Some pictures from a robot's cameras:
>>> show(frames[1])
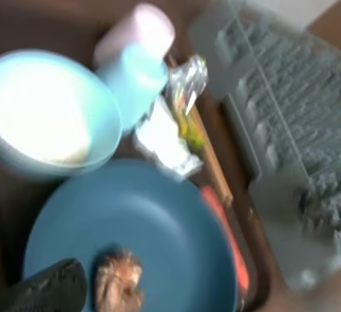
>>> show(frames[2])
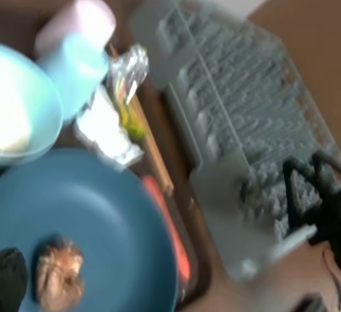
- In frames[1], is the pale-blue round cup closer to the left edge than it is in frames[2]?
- No.
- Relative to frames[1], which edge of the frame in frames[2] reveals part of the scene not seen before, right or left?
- Right.
